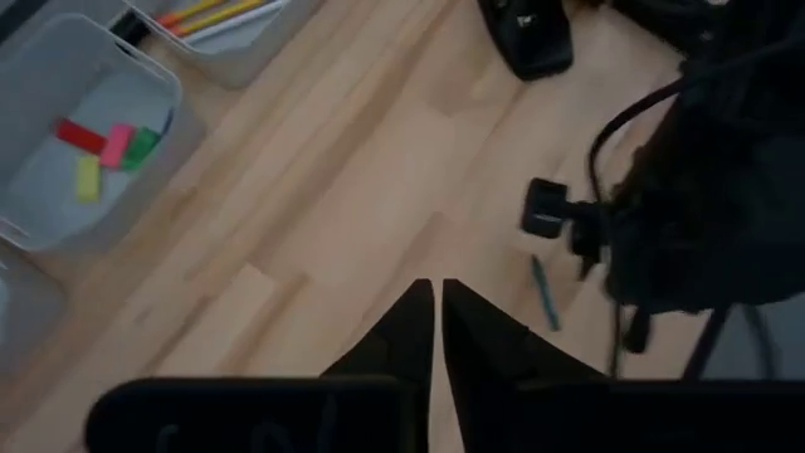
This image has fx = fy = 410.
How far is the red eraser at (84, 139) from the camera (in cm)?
41.0
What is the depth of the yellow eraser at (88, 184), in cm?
43.7
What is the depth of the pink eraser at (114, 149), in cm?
41.9
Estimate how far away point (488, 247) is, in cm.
46.3
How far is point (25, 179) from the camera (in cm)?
40.9
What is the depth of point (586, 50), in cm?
52.5
